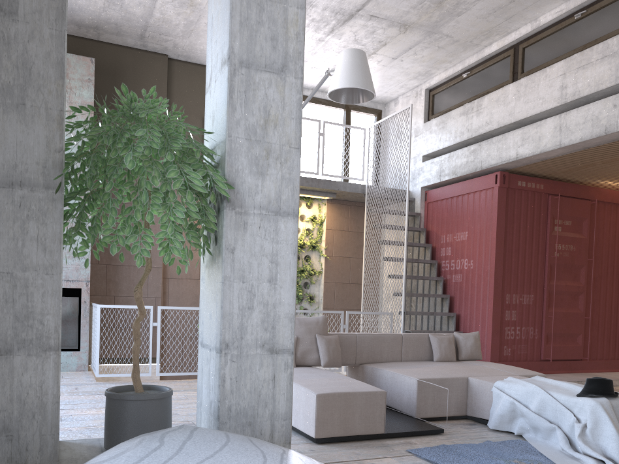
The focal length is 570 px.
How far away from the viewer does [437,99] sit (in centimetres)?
1051

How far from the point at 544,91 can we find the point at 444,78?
2.45 m

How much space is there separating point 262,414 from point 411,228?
24.8 ft

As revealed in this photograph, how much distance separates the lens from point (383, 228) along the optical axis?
1010cm

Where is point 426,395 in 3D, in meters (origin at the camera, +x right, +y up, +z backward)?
(1.14, -1.58, -5.40)

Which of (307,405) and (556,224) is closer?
(307,405)

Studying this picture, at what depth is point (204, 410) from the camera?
10.1 ft

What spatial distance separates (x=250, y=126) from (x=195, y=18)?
639 centimetres

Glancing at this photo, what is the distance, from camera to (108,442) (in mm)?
2743

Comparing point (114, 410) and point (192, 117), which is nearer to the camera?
point (114, 410)

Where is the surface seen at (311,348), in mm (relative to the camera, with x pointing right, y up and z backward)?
(16, -1233, -5964)

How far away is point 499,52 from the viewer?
9139 millimetres

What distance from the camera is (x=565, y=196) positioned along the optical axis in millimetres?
9374

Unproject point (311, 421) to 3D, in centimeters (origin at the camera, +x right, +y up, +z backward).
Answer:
(2, -152, -445)

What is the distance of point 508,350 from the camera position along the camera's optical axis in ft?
28.5

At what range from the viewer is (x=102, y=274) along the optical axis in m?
9.21

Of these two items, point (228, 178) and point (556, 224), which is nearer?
point (228, 178)

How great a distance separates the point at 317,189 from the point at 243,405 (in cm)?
755

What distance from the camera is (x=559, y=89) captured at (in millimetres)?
7803

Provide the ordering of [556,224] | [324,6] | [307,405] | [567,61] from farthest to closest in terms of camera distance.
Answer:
1. [556,224]
2. [324,6]
3. [567,61]
4. [307,405]

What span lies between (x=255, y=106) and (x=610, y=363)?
8.92m

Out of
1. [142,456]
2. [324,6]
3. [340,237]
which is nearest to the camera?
[142,456]

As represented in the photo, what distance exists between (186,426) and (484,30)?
8052 mm
